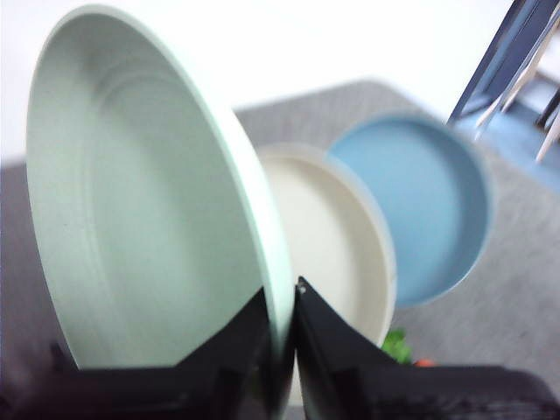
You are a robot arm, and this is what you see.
- Guess how far the green plate at 148,218 is from the lens. Tell me briefly.
- It's about 18.9 cm away.
- At what distance from the camera does pixel 29,312 appear? Tell me briefly.
- It's roughly 37.7 cm from the lens.
- From the camera, how far is pixel 265,391? Tell me briefly.
- 9.5 cm from the camera.
- Is the separation between pixel 129,187 and the camera under 27 cm?
- Yes
- Estimate, in the real 3D scene, the distance from the green plate at 148,218 to pixel 364,222. Tell me briefly.
- The distance is about 15.8 cm.
- Please determine whether pixel 165,125 is closer to the camera than pixel 364,222.
- Yes
